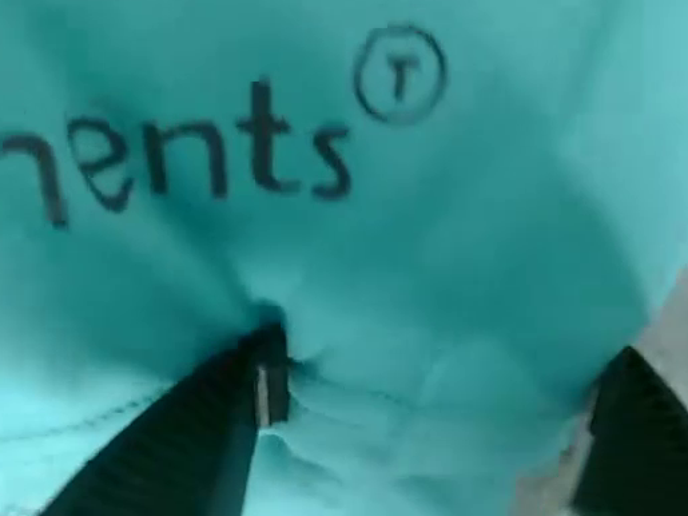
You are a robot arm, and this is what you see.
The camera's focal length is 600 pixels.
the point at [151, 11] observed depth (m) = 0.09
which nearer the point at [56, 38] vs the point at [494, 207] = point at [56, 38]
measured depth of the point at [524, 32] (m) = 0.09
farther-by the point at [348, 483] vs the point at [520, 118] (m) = 0.04
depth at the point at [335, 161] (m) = 0.10
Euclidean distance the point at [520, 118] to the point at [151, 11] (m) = 0.06
